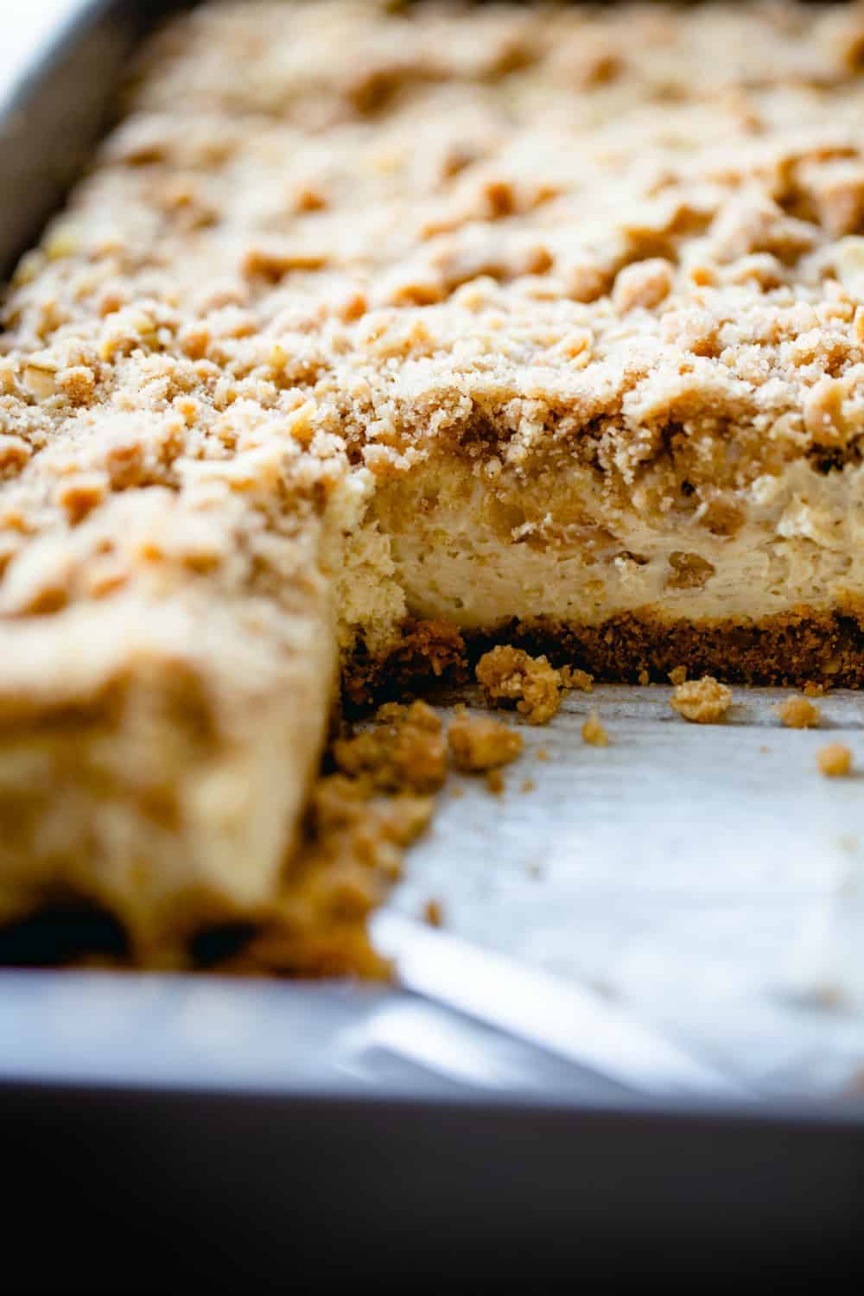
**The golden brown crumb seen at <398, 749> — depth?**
Around 26.7 centimetres.

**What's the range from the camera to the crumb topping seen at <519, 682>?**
I'd estimate 28.3 centimetres.

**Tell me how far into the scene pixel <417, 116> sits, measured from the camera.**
Approximately 36.4 centimetres.

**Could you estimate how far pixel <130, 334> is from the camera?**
Maybe 28.9 centimetres.

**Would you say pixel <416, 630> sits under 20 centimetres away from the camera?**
no

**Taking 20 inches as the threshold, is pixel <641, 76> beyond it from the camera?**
no

